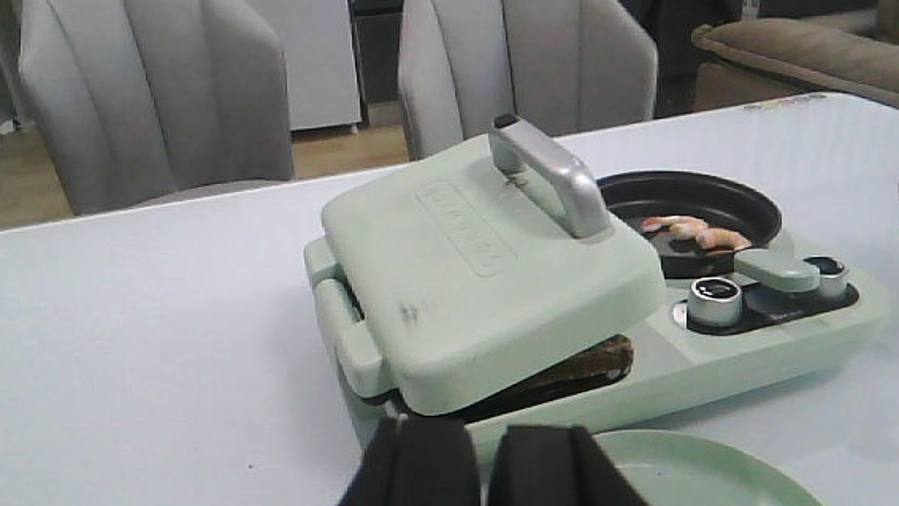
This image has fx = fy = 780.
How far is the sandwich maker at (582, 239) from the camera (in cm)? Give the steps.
Physical size ≈ 17.6 cm
Endpoints: (555, 141), (634, 420)
Size in the image = √((634 - 555)² + (420 - 141)²) = 290 px
Depth = focal length · physical size / size in the image = 780 · 17.6 / 290 = 47.3 cm
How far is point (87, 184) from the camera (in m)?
1.497
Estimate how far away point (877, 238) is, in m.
0.728
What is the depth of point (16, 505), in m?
0.463
